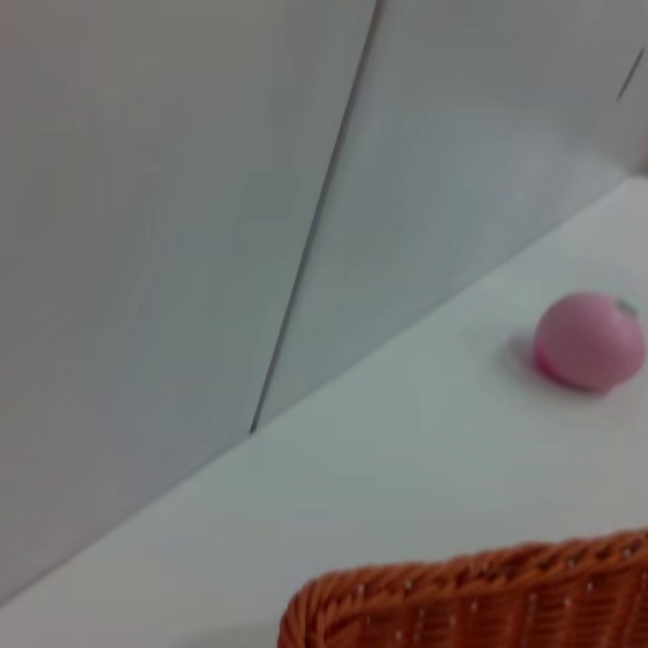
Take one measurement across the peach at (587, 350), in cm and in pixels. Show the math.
True size ≈ 7.1 cm
Opposite edges: (577, 389), (604, 294)
Apparent size = √((604 − 577)² + (389 − 294)²) = 99 px
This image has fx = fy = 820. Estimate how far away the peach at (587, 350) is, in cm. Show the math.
Distance from the camera = focal length × true size ÷ apparent size = 820 × 7.1 ÷ 99 = 58.8 cm
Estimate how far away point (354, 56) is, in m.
0.33
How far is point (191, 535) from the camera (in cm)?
42.3
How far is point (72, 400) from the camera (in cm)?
30.4
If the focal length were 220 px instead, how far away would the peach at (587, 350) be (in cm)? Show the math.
Distance from the camera = focal length × true size ÷ apparent size = 220 × 7.1 ÷ 99 = 15.8 cm
